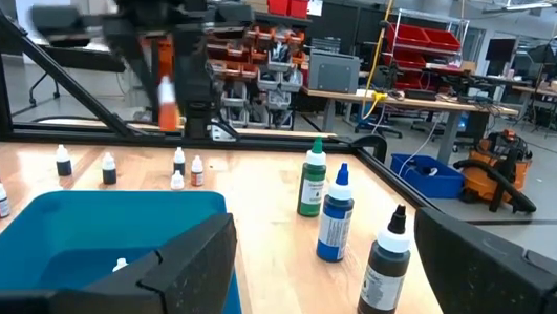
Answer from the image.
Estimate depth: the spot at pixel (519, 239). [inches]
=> 82.6 in.
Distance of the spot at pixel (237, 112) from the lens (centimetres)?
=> 231.1 cm.
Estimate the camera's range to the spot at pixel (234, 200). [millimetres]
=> 527 mm.
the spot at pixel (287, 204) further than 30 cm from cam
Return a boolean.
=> True
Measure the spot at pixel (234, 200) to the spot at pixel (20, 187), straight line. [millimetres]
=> 302 mm.
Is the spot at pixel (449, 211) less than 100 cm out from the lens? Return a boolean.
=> False
